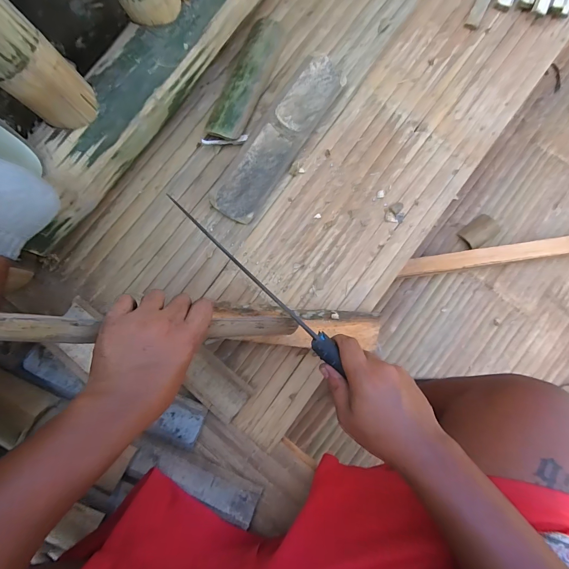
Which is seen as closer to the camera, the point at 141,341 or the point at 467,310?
the point at 141,341

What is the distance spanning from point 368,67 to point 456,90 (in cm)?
14.5

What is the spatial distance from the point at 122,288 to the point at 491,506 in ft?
1.666

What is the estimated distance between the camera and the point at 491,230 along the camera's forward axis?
93.1cm

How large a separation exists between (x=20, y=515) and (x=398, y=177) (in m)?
0.553

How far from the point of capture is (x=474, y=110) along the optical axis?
504 millimetres

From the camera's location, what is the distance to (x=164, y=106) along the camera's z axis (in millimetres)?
457

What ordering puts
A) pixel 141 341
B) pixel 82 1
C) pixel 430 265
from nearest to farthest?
pixel 141 341, pixel 430 265, pixel 82 1

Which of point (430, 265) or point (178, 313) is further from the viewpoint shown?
point (430, 265)

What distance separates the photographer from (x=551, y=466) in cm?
32.4

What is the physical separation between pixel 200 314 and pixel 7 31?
33.0 cm

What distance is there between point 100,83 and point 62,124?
71 millimetres

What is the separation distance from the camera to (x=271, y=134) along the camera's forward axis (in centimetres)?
48.5

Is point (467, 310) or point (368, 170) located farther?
point (467, 310)

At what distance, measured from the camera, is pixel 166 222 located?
49.7 centimetres

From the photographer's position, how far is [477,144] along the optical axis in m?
0.498

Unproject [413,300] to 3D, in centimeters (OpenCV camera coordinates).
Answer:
(37.4, 4.5, 92.0)

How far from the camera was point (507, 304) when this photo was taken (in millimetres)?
909

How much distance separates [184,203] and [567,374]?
1.080 m

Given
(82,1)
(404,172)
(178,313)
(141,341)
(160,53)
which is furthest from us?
(82,1)

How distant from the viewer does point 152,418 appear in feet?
0.884

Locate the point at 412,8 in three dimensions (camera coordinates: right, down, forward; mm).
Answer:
(211, -456, 525)

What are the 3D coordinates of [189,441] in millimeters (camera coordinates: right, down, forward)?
(-129, 213, 431)
